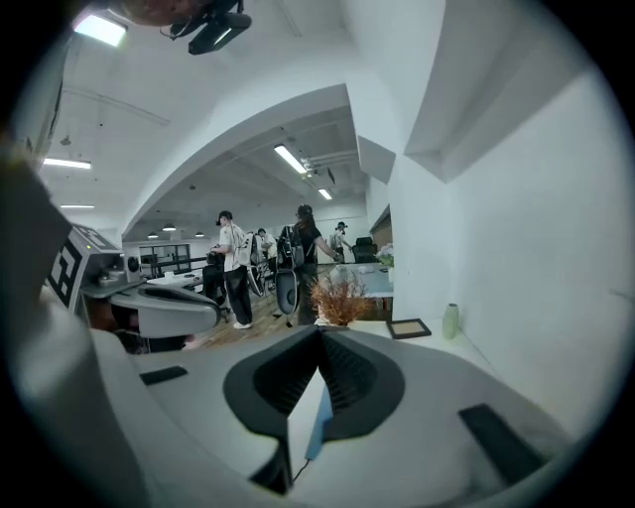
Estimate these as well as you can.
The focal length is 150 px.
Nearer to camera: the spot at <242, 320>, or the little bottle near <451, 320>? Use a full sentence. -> Of the spot at <242, 320> and the little bottle near <451, 320>, the shallower in depth is the little bottle near <451, 320>.
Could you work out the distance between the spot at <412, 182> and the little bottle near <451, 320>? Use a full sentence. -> From the spot at <412, 182> to the little bottle near <451, 320> it is 54.5 centimeters.
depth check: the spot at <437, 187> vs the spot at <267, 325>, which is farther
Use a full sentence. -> In terms of distance to the camera, between the spot at <437, 187> and the spot at <267, 325> the larger belongs to the spot at <267, 325>.
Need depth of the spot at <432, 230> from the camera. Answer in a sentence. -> The distance from the camera to the spot at <432, 230> comes out to 51.6 centimeters.
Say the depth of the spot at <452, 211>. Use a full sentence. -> The spot at <452, 211> has a depth from the camera of 45.9 centimeters.
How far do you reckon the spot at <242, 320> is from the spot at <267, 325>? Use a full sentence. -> The Euclidean distance from the spot at <242, 320> to the spot at <267, 325> measures 35.4 centimeters.
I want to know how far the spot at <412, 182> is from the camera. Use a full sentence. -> In camera coordinates, the spot at <412, 182> has a depth of 52.9 centimeters.
